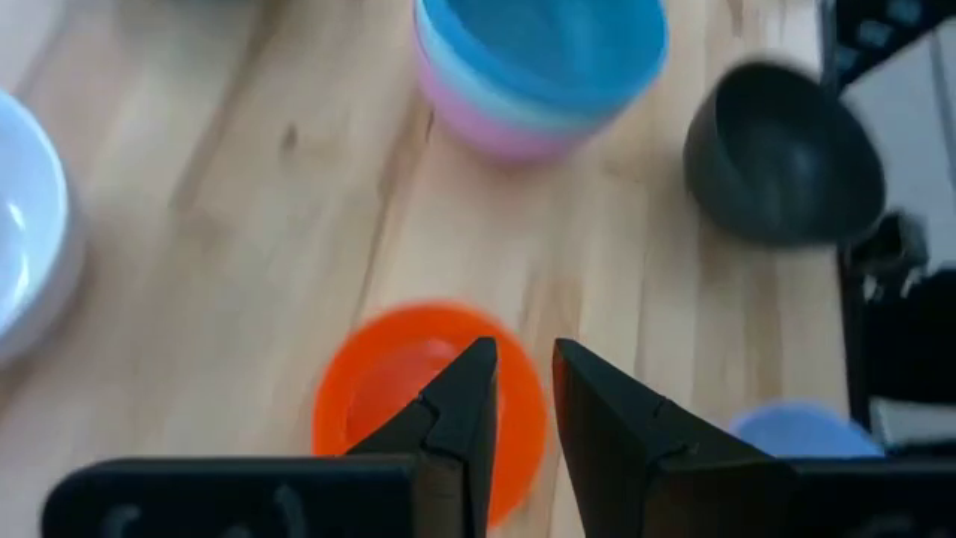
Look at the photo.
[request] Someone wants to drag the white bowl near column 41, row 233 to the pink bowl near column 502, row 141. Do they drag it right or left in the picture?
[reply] right
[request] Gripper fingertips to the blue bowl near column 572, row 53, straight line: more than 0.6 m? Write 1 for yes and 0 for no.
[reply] 0
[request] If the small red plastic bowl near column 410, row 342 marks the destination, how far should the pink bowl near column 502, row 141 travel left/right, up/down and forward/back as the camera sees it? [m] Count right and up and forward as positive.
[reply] [-0.053, -0.117, -0.008]
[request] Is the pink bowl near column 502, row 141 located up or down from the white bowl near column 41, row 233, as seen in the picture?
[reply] up
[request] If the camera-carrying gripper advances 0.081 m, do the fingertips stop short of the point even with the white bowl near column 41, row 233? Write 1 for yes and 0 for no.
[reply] 1
